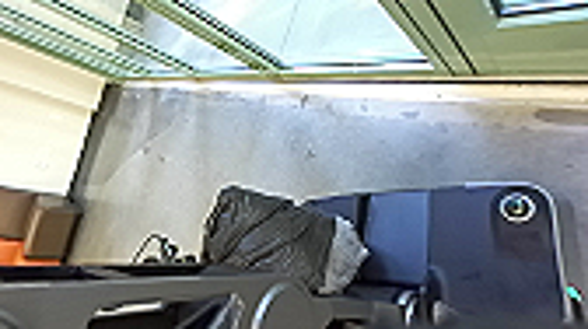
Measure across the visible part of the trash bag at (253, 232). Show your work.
Physical size ≈ 27.3 cm
Edges: (207, 220), (326, 251)
Apparent size = √((326 - 207)² + (251 - 220)²) = 123 px
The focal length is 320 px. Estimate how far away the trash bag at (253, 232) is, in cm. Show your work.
Distance = focal length × physical size / apparent size = 320 × 27.3 / 123 = 71.0 cm
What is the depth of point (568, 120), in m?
0.774
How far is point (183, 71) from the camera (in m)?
2.317
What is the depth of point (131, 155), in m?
2.951
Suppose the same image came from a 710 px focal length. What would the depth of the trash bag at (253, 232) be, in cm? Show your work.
Distance = focal length × physical size / apparent size = 710 × 27.3 / 123 = 157.6 cm
